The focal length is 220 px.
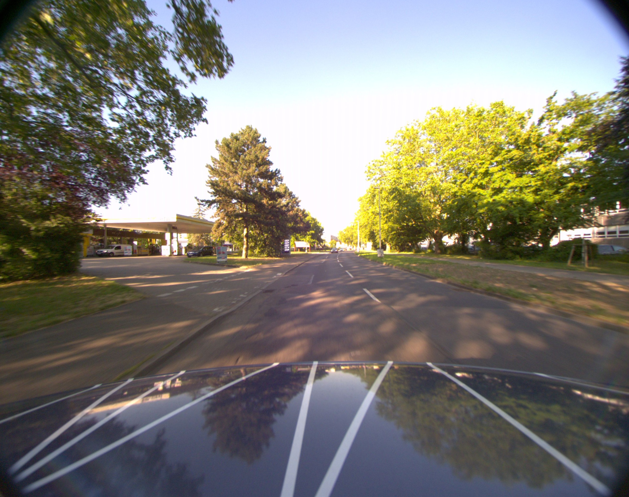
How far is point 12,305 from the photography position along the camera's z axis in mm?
6266

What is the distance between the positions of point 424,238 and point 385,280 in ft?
132

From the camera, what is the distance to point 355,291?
30.6ft

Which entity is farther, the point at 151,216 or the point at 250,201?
the point at 151,216

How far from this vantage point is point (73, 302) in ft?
21.2

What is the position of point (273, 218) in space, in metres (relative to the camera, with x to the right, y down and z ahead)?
(-5.57, -4.26, 28.87)

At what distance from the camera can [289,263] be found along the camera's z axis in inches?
892

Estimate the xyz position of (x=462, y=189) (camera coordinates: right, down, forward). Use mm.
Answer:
(17179, -7199, 25797)

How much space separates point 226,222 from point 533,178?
111ft

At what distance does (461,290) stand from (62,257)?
61.0ft

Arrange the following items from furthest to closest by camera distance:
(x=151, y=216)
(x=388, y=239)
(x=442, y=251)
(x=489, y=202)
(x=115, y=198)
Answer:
(x=388, y=239)
(x=442, y=251)
(x=151, y=216)
(x=489, y=202)
(x=115, y=198)

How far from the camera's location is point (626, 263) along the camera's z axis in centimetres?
1481

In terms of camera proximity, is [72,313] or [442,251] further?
[442,251]

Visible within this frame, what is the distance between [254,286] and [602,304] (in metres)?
12.0

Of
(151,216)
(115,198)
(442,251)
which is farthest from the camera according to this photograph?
(442,251)

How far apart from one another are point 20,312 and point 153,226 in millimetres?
35320

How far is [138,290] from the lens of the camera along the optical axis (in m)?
8.64

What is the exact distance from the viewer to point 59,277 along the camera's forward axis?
10606 mm

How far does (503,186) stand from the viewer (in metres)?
22.4

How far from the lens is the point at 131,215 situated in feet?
95.2

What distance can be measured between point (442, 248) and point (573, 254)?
19297mm

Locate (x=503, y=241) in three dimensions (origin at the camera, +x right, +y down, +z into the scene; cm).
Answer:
(1773, -92, 2086)

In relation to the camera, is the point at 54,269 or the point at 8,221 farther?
the point at 54,269
